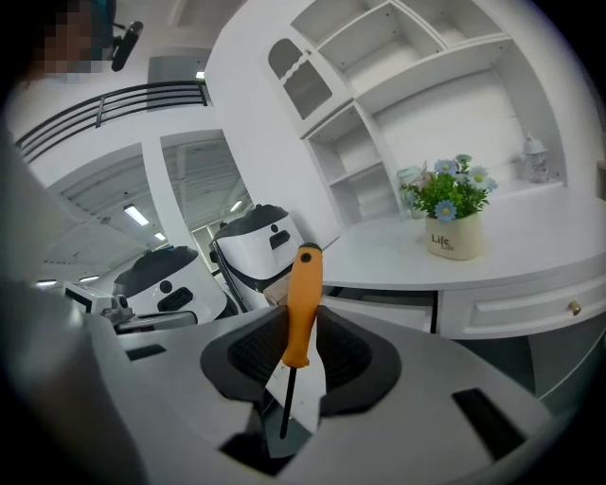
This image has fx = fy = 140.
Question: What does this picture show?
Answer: A wide-angle view of a gripper with an orange-handled tool in front of it, near a white desk with shelves and a pot of blue flowers.

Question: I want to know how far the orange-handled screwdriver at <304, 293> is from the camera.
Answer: 0.104 metres.

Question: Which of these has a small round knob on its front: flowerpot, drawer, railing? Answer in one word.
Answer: Drawer

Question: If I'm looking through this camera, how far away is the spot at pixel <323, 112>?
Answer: 0.466 metres.

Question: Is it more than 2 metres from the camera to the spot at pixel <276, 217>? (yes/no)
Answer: No.

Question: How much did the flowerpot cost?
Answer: The photo can't show its price.

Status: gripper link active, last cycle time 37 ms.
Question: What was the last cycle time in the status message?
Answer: 37 ms

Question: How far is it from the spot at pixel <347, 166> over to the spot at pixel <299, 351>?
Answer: 0.880 metres.

